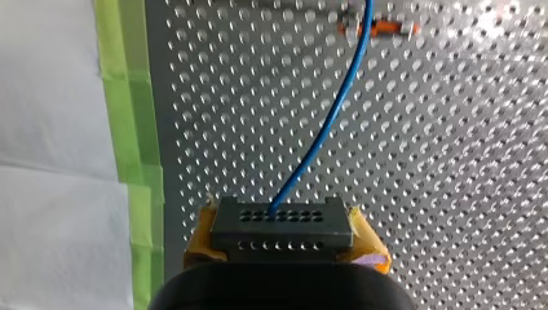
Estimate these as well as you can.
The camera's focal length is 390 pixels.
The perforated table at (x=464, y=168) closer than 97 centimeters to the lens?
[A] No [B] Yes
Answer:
B
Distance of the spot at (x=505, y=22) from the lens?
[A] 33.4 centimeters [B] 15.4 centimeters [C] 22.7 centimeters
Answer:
A
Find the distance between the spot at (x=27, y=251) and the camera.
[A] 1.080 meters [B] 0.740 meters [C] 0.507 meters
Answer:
C
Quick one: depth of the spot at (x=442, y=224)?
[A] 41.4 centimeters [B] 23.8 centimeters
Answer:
A
